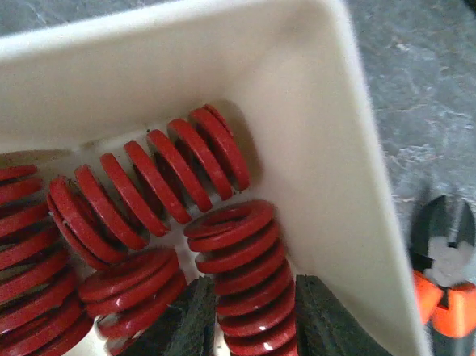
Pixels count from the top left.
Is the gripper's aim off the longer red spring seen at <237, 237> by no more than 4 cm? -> yes
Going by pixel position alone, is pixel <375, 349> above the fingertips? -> no
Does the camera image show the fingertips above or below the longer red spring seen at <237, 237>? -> below
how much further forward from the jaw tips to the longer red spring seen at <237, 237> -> around 1.4 cm
